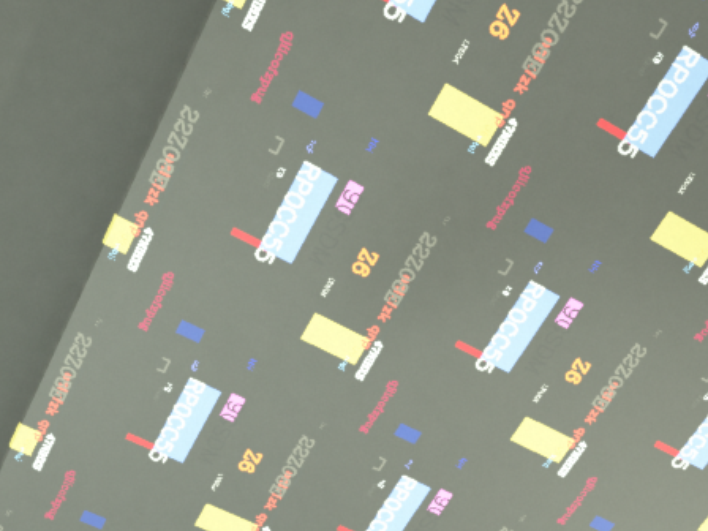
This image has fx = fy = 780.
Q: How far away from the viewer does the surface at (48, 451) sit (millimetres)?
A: 210 mm.
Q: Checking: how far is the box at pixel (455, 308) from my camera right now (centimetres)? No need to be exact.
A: 20 cm.
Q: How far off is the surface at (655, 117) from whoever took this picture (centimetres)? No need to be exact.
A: 19 cm.
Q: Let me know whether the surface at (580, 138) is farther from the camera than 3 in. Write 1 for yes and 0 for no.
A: 1
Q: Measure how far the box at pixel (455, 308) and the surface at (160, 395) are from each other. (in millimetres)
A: 82 mm.
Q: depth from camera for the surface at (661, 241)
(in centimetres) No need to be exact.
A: 20 cm.
